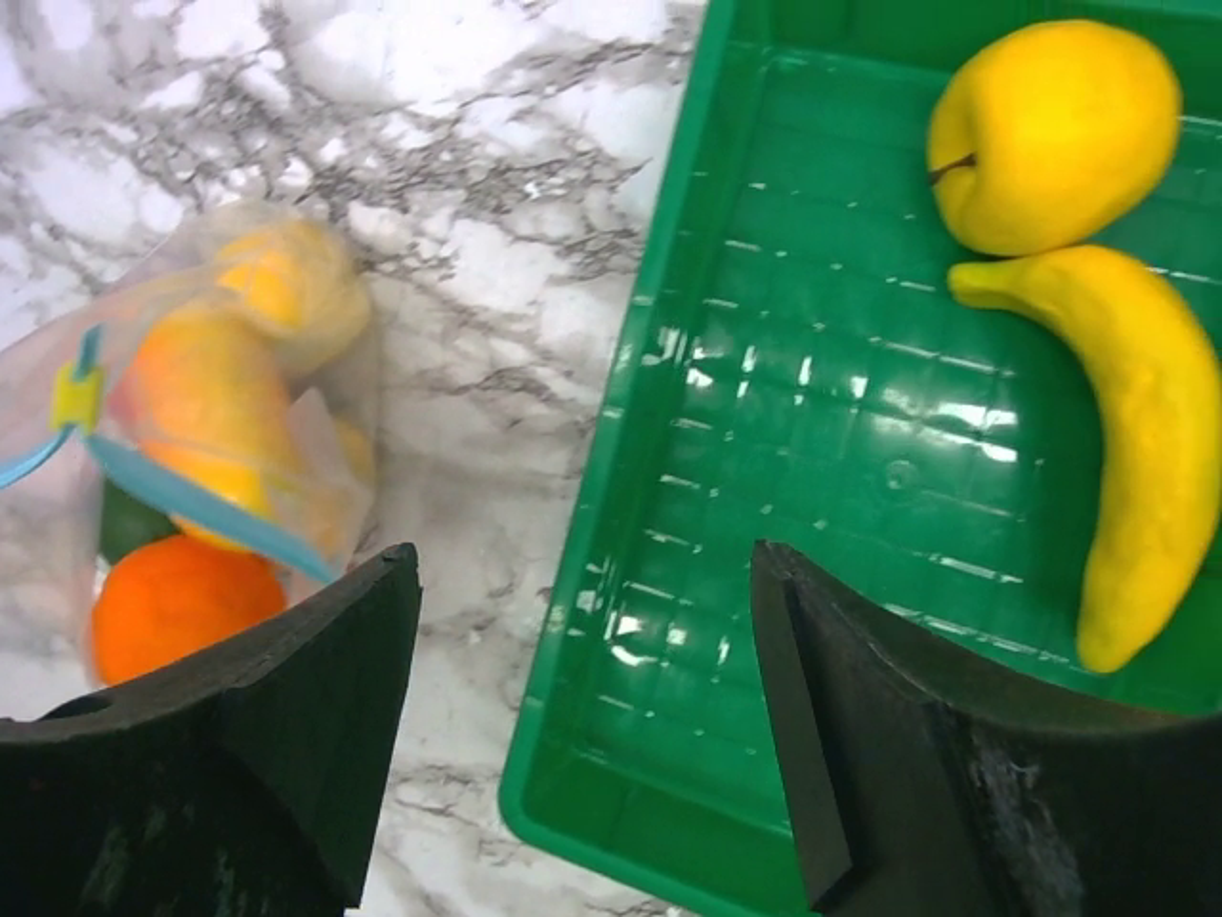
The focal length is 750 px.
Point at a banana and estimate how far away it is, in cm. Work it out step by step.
Location: (1142, 348)
Endpoints: (1058, 250), (1180, 598)
Size in pixels = √((1180 - 1058)² + (598 - 250)²) = 369 px
Real size ≈ 12.7 cm
Depth = focal length · real size / size in pixels = 750 · 12.7 / 369 = 25.8 cm
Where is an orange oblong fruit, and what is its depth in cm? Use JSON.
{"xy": [180, 593], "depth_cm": 29.2}
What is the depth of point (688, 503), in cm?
34.9
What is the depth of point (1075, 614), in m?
0.313
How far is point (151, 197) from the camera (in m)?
0.412
